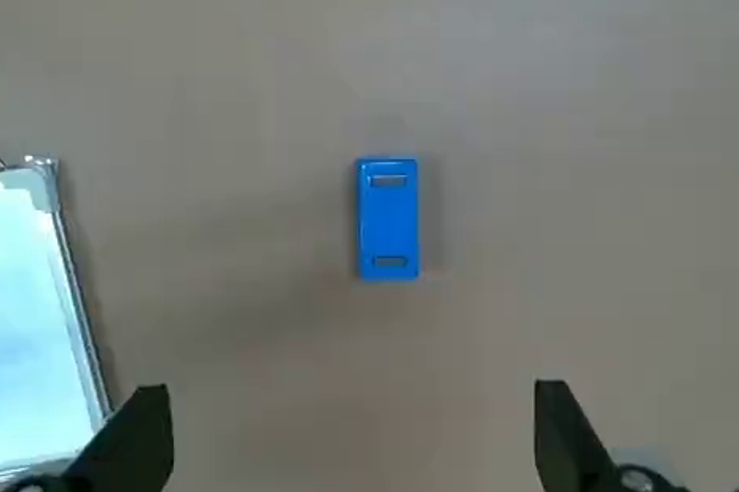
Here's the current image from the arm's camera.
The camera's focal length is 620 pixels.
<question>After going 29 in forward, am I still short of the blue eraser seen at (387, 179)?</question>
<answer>nope</answer>
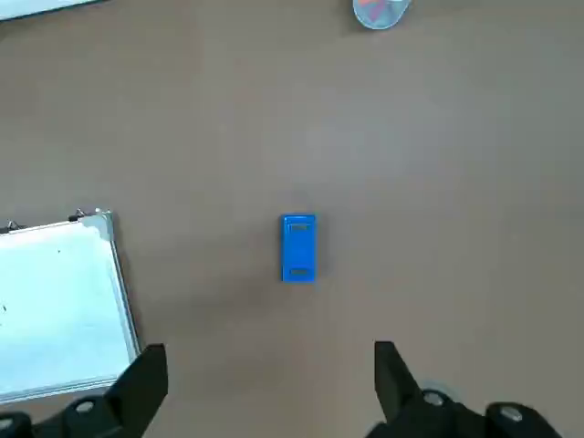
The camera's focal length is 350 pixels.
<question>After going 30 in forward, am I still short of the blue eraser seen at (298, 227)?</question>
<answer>nope</answer>
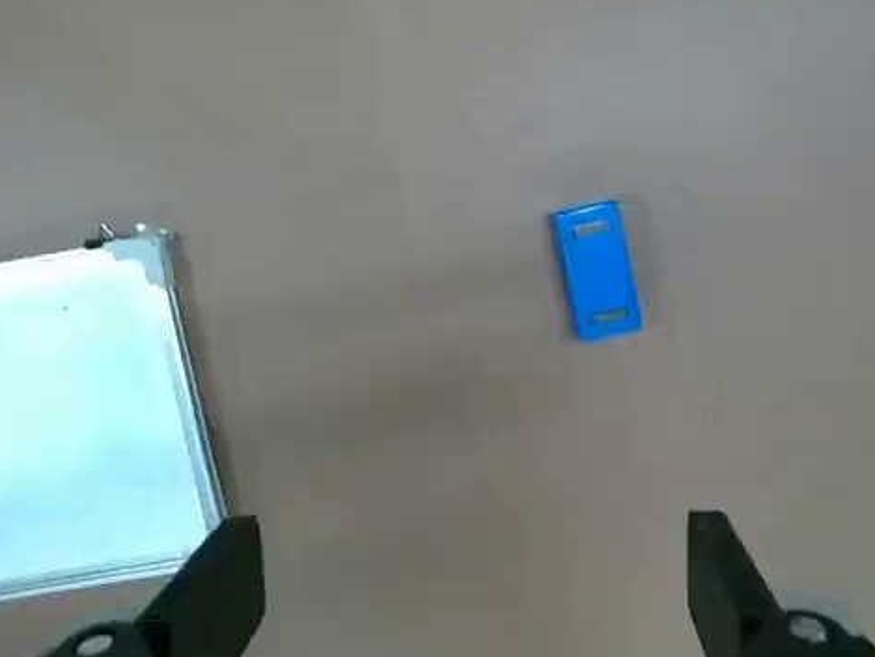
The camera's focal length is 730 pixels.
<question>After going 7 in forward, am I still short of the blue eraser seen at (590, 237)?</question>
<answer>yep</answer>
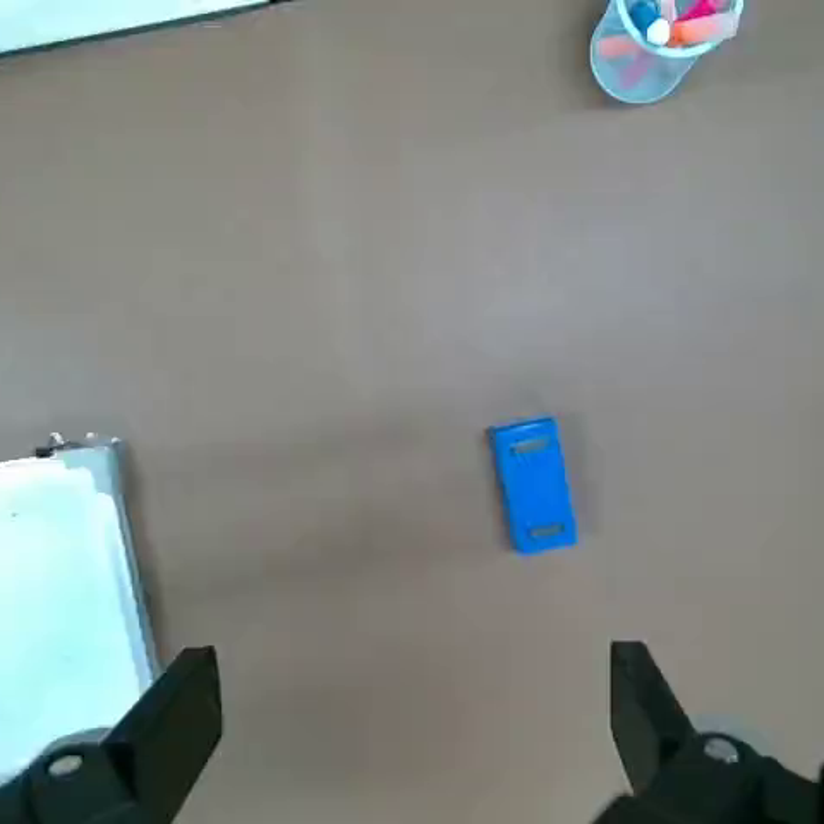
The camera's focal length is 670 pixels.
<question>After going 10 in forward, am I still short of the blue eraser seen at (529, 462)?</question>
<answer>yep</answer>
